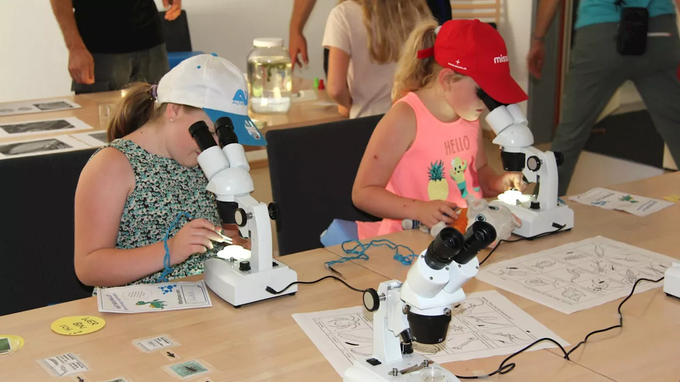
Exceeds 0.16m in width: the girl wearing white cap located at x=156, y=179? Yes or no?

yes

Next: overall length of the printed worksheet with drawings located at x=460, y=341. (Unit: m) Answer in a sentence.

I'd say 0.44m.

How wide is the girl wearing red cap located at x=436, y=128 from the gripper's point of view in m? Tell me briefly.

Probably around 0.34m.

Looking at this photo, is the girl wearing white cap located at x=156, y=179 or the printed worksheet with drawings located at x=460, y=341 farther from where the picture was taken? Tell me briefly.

The girl wearing white cap, I'd say.

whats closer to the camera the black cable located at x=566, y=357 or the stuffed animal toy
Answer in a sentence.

The black cable is in front.

